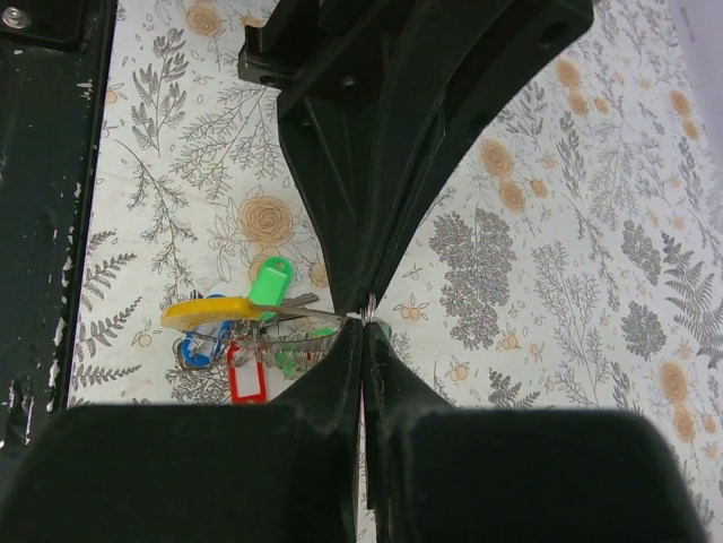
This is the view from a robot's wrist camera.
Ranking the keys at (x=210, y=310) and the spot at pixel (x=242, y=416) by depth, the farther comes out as the keys at (x=210, y=310).
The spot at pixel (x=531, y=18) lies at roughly 11 cm from the camera.
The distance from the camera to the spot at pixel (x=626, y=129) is 52 cm.
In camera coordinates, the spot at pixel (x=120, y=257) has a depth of 28 cm.
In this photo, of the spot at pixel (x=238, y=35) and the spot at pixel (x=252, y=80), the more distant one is the spot at pixel (x=238, y=35).
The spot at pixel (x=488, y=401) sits 35 cm from the camera.
